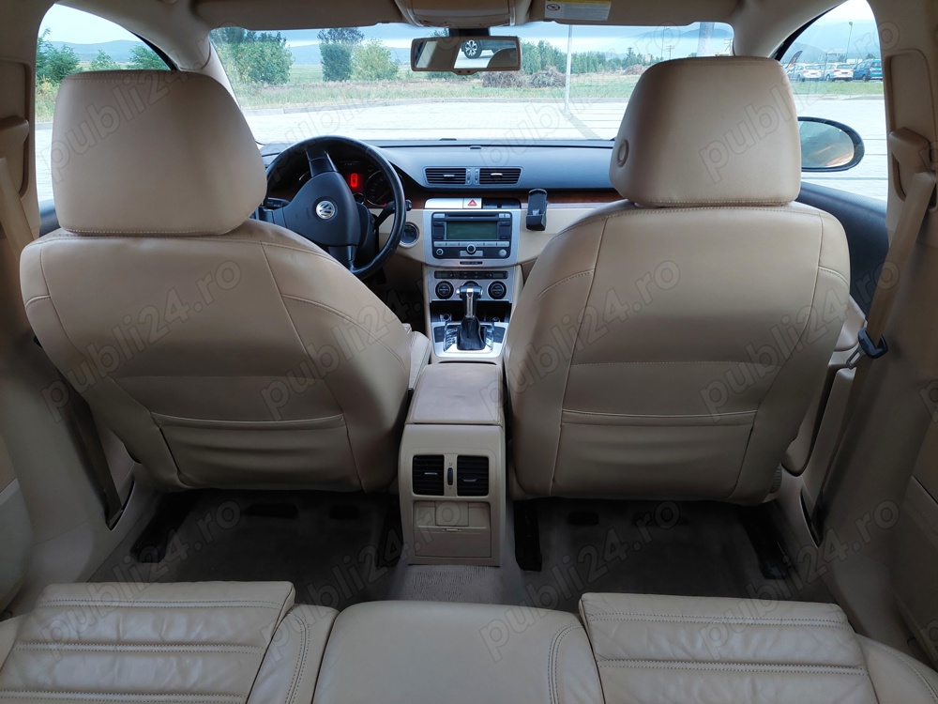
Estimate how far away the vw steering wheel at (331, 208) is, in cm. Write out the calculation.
Endpoints: (268, 166), (399, 243)
True size ~ 40.8 cm
Size in the image = sqrt((399 - 268)**2 + (243 - 166)**2) = 152 px
Focal length ~ 650 px
Distance from the camera = focal length * true size / size in the image = 650 * 40.8 / 152 = 174.5 cm
